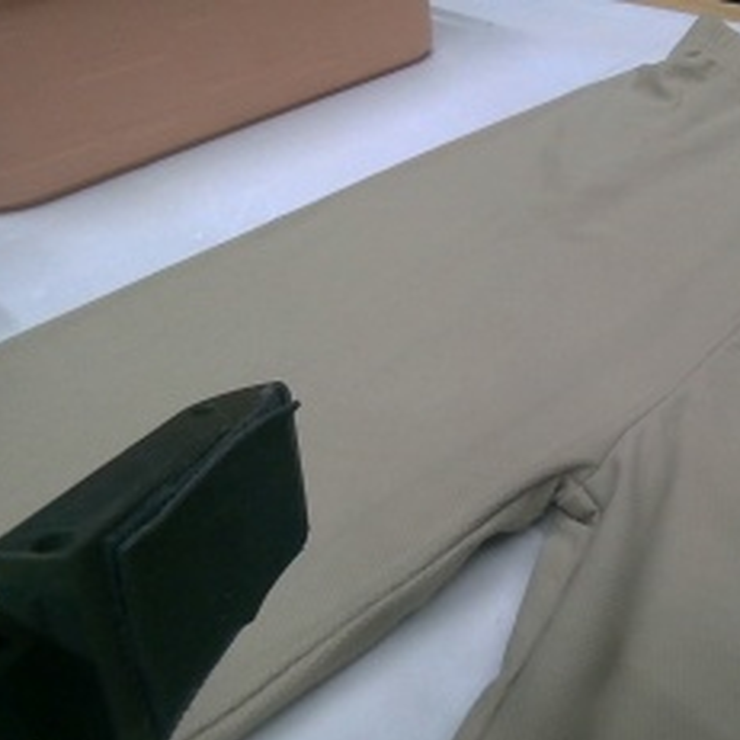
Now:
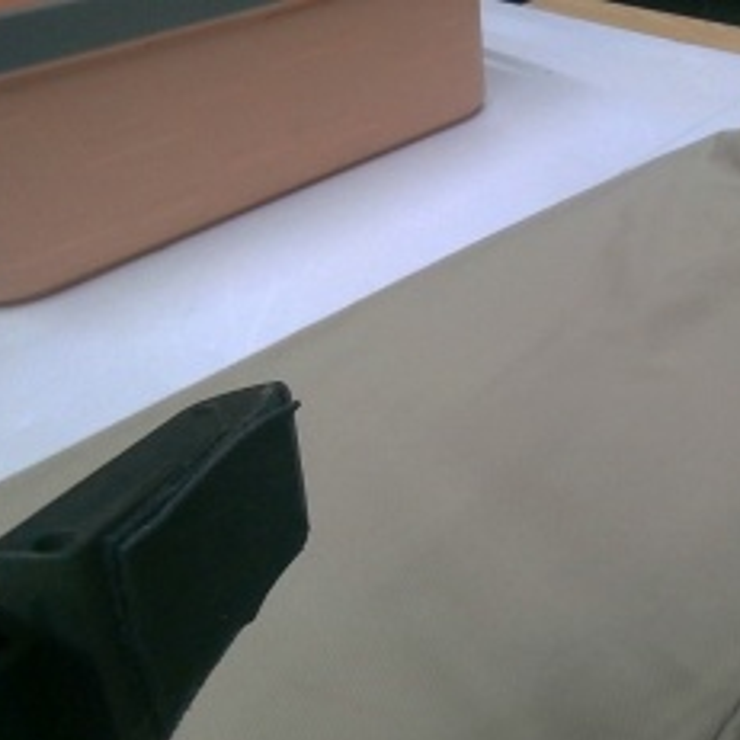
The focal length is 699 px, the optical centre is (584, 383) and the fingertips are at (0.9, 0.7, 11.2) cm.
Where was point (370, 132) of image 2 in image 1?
[329, 69]
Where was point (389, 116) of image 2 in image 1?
[346, 55]
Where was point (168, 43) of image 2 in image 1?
out of view
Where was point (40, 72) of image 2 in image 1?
out of view
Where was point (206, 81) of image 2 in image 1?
[185, 10]
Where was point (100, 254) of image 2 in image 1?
[87, 167]
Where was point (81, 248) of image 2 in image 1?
[69, 160]
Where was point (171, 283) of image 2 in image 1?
[155, 191]
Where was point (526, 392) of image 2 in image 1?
[475, 255]
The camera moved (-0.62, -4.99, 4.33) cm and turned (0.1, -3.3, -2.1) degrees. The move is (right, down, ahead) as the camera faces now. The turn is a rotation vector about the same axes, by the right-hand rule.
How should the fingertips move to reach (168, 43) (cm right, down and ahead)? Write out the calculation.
Same point in image 1: out of view, so can't triangulate
Depth by eye ≈ 24.1 cm
Right of the camera ≈ -14.5 cm
Down from the camera ≈ -11.9 cm
Offset = (right, down, depth) - fingertips = (-14.5, -11.9, 24.1) - (0.9, 0.7, 11.2) = (-15.4, -12.6, 12.9) cm
Between the fingers? no
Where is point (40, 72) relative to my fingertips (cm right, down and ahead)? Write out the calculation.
Same point in image 1: out of view, so can't triangulate
Depth by eye ≈ 22.0 cm
Right of the camera ≈ -17.3 cm
Down from the camera ≈ -9.9 cm
Offset = (right, down, depth) - fingertips = (-17.3, -9.9, 22.0) - (0.9, 0.7, 11.2) = (-18.2, -10.6, 10.8) cm
Between the fingers? no
